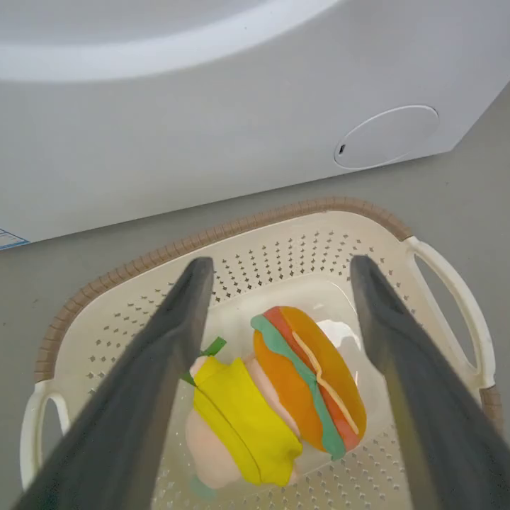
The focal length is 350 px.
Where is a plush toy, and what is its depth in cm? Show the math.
Pixel: (278, 399)
Edge pixels: (188, 445), (343, 362)
Size in pixels = √((343 - 188)² + (445 - 362)²) = 176 px
Real size ≈ 16.3 cm
Depth = focal length · real size / size in pixels = 350 · 16.3 / 176 = 32.4 cm
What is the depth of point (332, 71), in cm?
26.1
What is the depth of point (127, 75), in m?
0.223
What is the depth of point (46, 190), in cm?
31.7
